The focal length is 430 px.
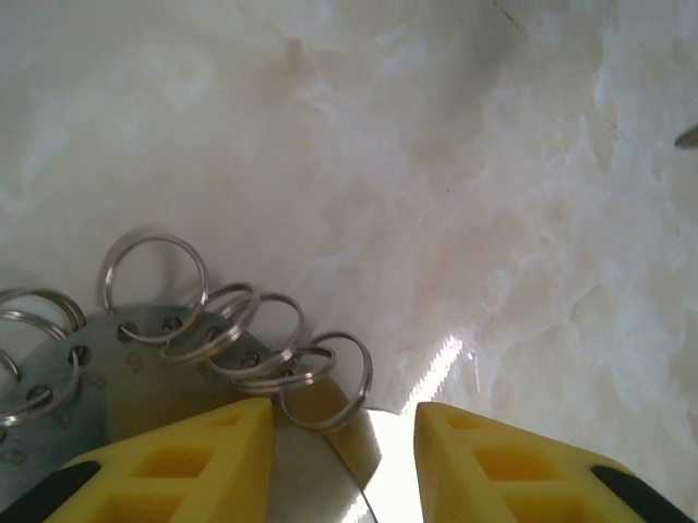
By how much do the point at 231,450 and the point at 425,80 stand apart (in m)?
0.112

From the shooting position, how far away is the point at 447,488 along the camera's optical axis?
70 mm

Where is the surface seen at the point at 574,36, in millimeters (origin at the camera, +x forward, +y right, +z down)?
(154, 85, -83)

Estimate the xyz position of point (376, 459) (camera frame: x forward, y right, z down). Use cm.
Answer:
(10.8, 0.9, 4.9)

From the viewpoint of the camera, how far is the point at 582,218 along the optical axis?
14.5 centimetres

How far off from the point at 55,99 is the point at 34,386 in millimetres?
60

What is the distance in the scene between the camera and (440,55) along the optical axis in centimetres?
13.1

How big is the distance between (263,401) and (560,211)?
0.112 meters

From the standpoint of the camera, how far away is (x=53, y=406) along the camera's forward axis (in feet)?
0.277

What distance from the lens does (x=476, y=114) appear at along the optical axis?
0.133 metres

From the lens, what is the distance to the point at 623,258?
149mm

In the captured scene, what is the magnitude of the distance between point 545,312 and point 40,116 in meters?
0.143

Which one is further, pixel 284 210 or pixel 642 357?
pixel 642 357

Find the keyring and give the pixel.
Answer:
[128,335]

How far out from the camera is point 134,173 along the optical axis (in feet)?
0.314

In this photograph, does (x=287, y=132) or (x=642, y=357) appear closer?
(x=287, y=132)

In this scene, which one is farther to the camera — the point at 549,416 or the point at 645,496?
the point at 549,416

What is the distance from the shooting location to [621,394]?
0.141 meters
